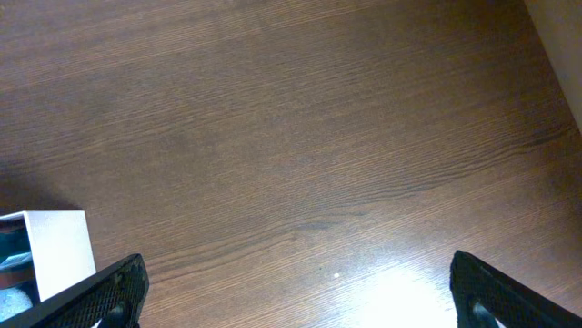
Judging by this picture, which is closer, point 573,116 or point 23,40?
point 23,40

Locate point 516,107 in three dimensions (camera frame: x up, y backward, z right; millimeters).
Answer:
(85, -442, 346)

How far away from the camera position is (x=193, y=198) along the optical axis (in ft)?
1.171

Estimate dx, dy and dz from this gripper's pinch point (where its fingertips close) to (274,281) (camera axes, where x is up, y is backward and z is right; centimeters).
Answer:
(-10.8, -26.1, -1.7)

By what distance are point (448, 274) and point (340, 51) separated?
380mm

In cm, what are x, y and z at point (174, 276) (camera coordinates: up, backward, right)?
(-13.2, -34.1, -13.3)

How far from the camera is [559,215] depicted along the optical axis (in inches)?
16.70

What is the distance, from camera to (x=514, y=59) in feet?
1.495

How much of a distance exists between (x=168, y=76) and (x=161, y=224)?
0.610 ft

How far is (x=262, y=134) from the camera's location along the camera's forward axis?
1.250 ft

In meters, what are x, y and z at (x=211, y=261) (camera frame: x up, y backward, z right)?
(-0.117, -0.349, -0.091)

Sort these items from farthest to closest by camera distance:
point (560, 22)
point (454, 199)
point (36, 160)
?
point (560, 22)
point (454, 199)
point (36, 160)

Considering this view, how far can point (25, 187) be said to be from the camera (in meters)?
0.333

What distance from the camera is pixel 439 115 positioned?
421mm

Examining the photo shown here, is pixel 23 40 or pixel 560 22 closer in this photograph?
pixel 23 40

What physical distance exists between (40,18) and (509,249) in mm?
686

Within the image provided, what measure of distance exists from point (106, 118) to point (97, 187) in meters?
0.083

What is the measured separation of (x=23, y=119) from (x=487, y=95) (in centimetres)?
62.0

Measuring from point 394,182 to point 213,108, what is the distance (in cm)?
25.7

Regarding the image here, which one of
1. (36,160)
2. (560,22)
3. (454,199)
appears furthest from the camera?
(560,22)

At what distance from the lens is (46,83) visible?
1.160ft

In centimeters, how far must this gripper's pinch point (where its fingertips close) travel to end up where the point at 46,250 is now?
27.4

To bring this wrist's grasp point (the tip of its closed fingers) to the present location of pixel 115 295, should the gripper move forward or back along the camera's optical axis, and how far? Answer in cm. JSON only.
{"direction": "back", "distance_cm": 2.0}

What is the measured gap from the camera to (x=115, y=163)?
0.351 metres

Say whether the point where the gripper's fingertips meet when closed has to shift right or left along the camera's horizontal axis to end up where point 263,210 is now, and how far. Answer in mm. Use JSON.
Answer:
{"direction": "left", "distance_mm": 31}

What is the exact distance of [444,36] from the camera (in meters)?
0.444

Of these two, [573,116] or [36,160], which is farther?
[573,116]
